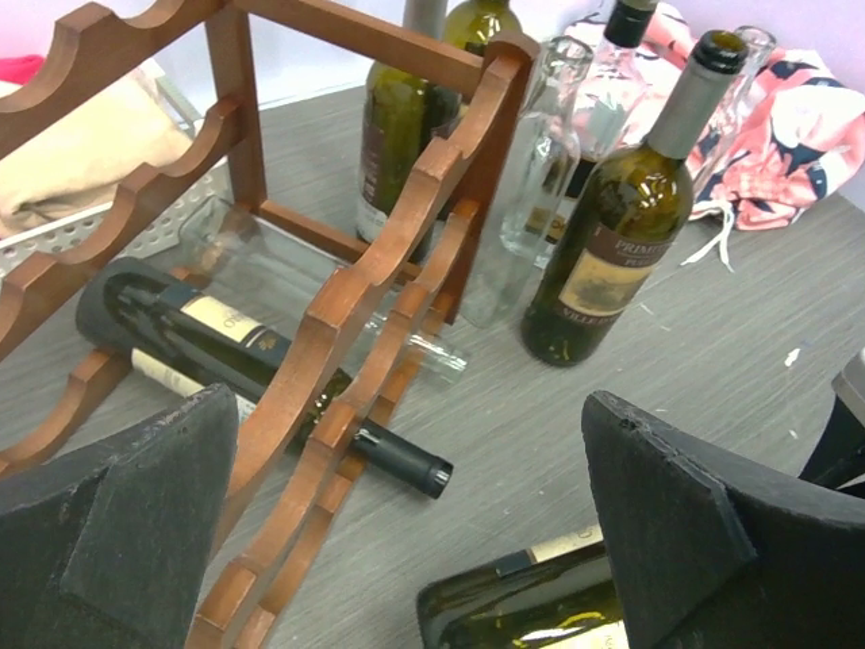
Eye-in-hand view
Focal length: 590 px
**Question:** State whether the wine rack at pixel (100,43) appears left or right of the gripper. Tell me briefly.
**Answer:** Left, I think.

**Question:** How far off are the gripper fingertips from the labelled bottle at pixel (196,344)? Tell me briefly.
**Answer:** Looks like 11.8 inches.

**Question:** How far apart sideways are the gripper tips and the olive-green wine bottle at pixel (634,203), and in what direction? Tell me briefly.
**Answer:** From here, 5.7 inches right.

**Question:** Find the left/right offset of the pale printed label at pixel (546,550) relative to the tips of the gripper. Tell me briefly.
**Answer:** 2.9 inches right, approximately.

**Question:** what's the forward distance to the wine rack from the fingertips along the gripper's pointing direction
Tell me briefly.
**Answer:** Roughly 9.4 inches.

**Question:** Along the tool's pointing axis, how far past the tip is the olive-green wine bottle at pixel (634,203)? Tell me briefly.
**Answer:** 8.8 inches along the approach axis.

